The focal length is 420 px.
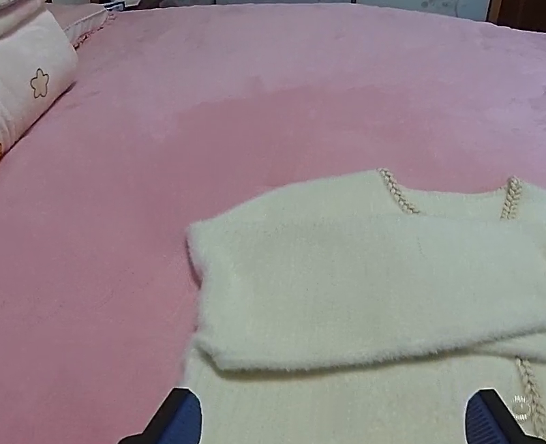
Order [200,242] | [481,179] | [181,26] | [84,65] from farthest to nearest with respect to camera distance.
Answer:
1. [181,26]
2. [84,65]
3. [481,179]
4. [200,242]

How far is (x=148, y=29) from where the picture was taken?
4.028 feet

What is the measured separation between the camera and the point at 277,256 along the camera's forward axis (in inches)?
16.92

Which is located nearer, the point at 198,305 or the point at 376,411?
the point at 376,411

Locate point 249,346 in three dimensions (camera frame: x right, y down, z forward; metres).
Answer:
(-0.021, 0.106, 0.347)

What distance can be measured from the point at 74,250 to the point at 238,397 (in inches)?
11.16

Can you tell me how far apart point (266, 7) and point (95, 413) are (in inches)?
55.12

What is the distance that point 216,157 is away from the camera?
600 mm

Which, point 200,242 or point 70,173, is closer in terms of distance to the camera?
point 200,242

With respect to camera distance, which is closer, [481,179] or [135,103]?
[481,179]

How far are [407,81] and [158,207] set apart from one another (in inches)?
22.79

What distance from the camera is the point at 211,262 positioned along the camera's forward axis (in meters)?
0.424

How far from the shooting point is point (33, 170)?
62.5 cm

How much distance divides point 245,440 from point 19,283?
0.335m

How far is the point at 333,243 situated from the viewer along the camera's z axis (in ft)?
1.440

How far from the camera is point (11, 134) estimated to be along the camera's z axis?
0.686 m

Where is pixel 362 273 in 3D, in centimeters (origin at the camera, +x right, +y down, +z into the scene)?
(8.8, 5.0, 40.6)

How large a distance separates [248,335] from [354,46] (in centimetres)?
86.1

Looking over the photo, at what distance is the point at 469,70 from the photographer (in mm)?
893

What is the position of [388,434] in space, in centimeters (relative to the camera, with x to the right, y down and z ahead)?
(8.7, 16.3, 28.5)

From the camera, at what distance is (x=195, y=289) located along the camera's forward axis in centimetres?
41.3

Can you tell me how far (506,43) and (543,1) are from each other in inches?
70.97

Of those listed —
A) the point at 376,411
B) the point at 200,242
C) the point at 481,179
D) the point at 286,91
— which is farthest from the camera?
the point at 286,91
